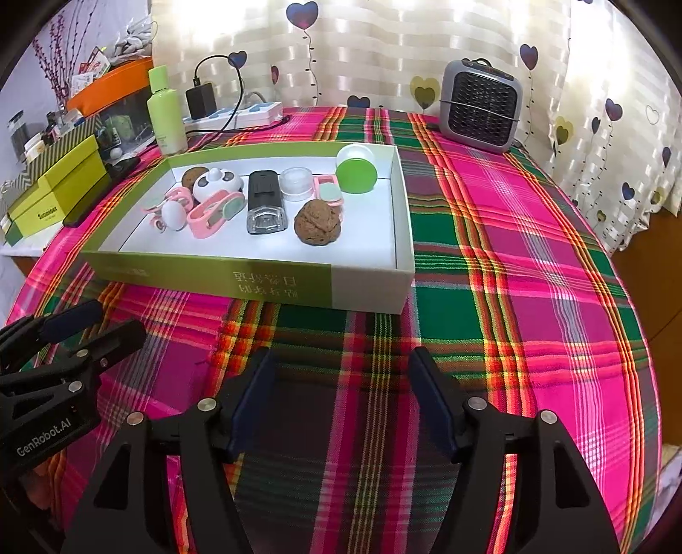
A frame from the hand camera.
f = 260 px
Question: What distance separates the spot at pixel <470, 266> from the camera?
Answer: 0.160 meters.

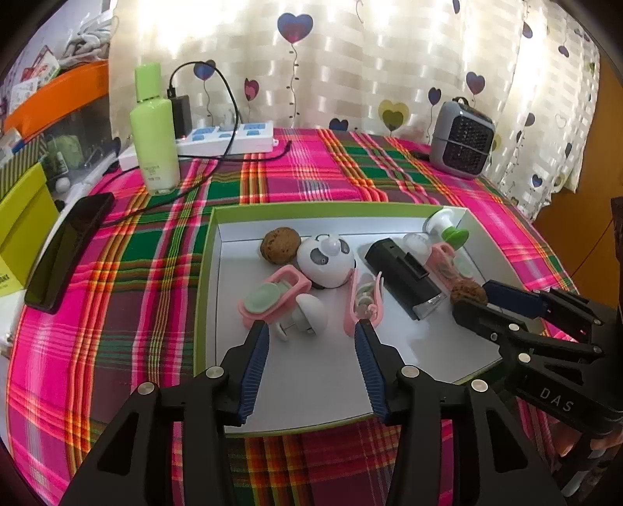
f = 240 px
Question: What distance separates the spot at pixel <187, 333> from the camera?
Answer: 0.134 meters.

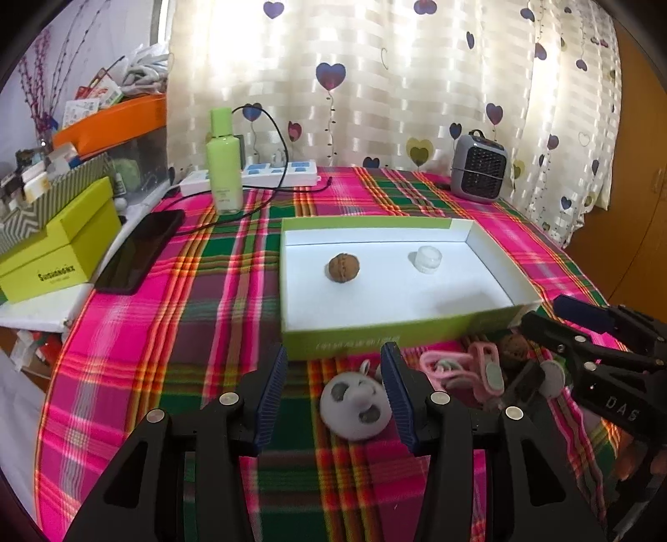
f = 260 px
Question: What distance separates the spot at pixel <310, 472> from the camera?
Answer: 0.121 meters.

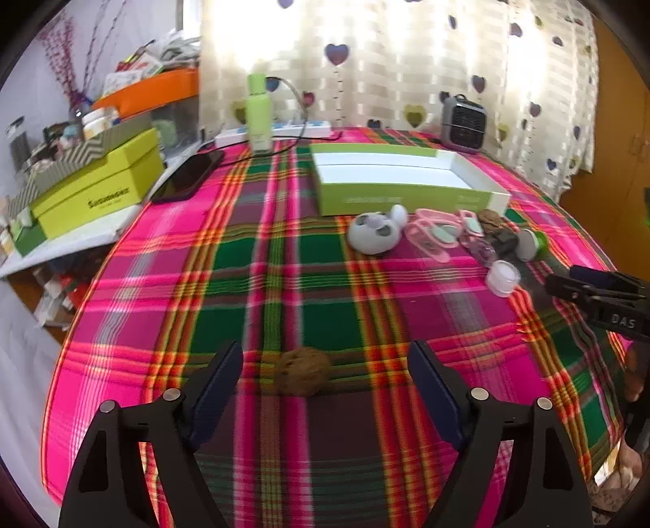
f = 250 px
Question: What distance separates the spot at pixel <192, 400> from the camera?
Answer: 0.066 meters.

